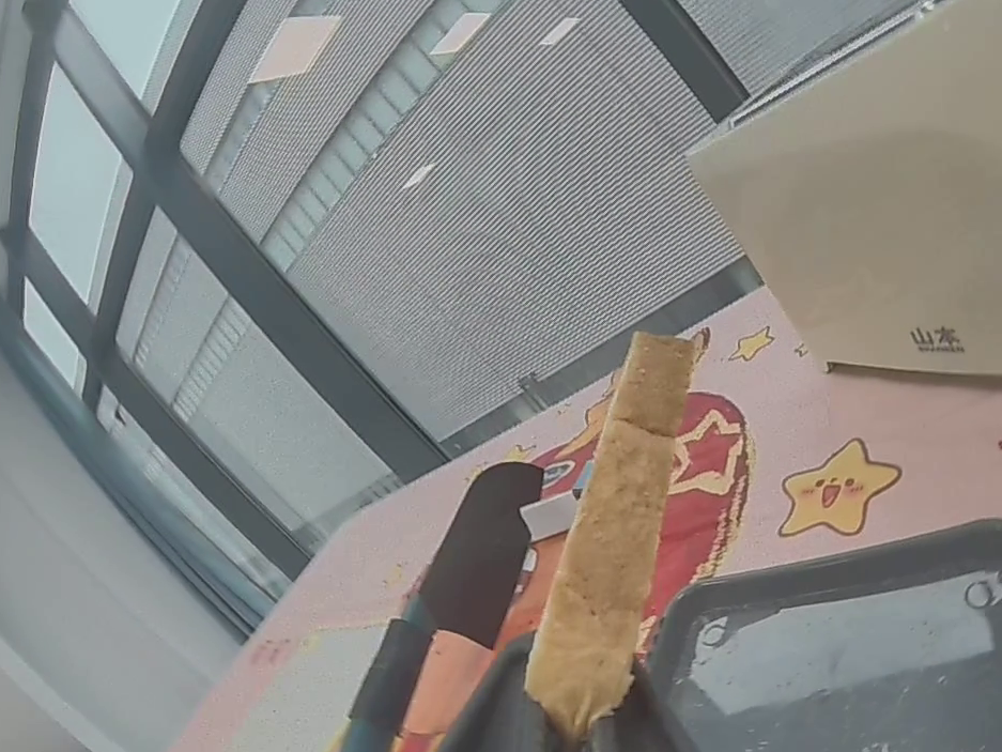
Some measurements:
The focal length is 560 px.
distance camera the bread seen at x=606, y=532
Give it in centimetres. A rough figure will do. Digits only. 8
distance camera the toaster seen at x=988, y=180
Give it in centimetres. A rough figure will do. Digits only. 16
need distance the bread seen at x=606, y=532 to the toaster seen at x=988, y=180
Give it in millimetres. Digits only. 185
